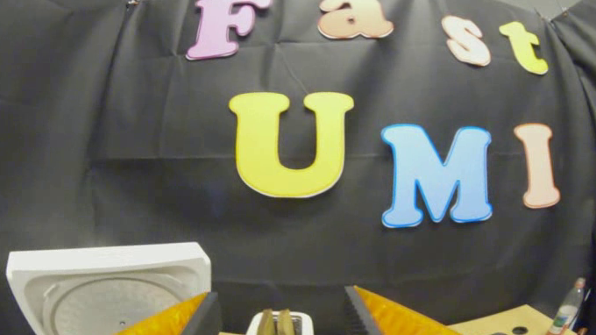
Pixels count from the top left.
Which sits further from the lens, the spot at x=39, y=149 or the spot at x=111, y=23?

spot at x=111, y=23

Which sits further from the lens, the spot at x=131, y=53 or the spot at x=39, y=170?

spot at x=131, y=53

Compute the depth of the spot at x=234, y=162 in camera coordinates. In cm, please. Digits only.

77

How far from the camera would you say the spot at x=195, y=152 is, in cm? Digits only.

77

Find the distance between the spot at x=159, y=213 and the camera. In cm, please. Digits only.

76

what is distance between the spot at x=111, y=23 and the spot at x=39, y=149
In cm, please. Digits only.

66

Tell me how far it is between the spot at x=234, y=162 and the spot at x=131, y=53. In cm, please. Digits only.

66

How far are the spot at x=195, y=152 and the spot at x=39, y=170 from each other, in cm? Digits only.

51

